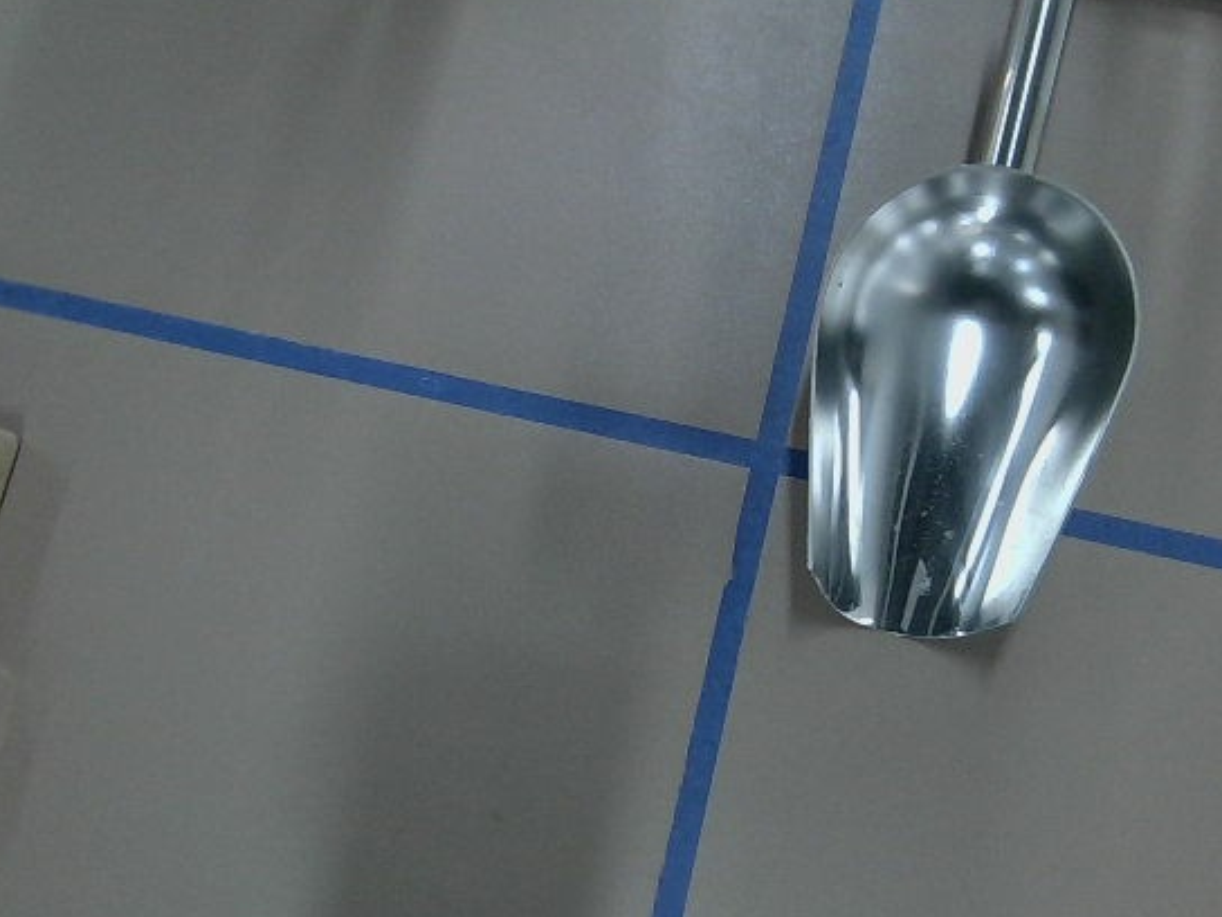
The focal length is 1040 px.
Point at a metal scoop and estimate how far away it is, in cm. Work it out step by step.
Pixel: (980, 306)
Edges: (826, 288), (1135, 314)
Size in pixels = √((1135 − 826)² + (314 − 288)²) = 310 px
Physical size ≈ 9.2 cm
Depth = focal length × physical size / size in pixels = 1040 × 9.2 / 310 = 30.9 cm
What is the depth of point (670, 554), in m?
0.350
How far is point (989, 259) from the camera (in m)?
0.314
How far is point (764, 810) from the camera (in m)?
0.338
